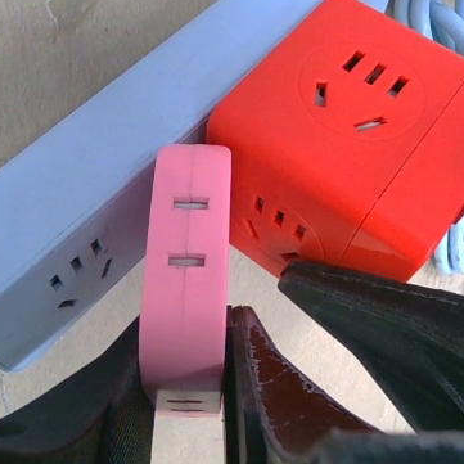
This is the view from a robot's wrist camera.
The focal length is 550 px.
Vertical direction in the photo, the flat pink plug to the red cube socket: up.
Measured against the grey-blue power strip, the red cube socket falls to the right in the image.
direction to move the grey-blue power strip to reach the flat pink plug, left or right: right
